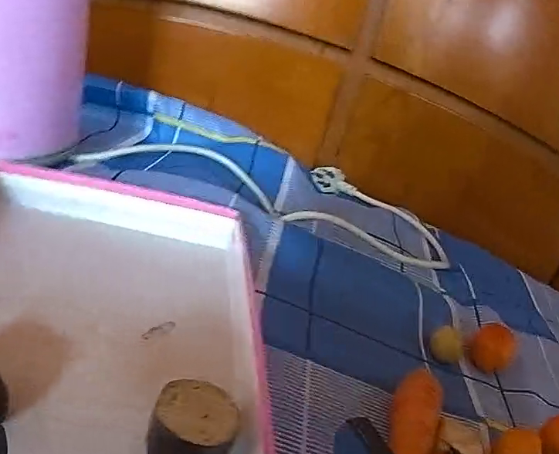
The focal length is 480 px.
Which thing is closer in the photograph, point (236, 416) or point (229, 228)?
point (236, 416)

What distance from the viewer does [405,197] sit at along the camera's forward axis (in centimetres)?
57.9

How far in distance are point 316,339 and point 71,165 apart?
0.258 metres

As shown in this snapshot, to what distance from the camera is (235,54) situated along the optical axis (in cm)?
51.8

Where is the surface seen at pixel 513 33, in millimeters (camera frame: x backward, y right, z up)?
(-489, 291, 234)

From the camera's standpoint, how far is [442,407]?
0.940ft

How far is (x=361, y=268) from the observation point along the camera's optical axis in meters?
0.387

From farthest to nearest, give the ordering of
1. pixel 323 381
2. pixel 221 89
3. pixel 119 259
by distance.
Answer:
pixel 221 89, pixel 119 259, pixel 323 381

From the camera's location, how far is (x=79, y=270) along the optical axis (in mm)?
261

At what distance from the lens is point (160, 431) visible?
0.517 feet

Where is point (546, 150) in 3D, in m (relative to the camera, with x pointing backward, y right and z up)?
(-0.544, 0.353, 0.108)

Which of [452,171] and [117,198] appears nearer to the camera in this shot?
[117,198]

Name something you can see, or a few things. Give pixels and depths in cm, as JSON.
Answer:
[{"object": "lilac kettle", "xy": [11, 22], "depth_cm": 28.9}]

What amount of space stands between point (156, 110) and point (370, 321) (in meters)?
0.336

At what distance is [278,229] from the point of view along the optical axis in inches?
14.72

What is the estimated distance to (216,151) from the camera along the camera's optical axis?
1.716 ft

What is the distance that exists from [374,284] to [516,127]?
1.067 ft

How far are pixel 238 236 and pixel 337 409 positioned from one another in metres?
0.127
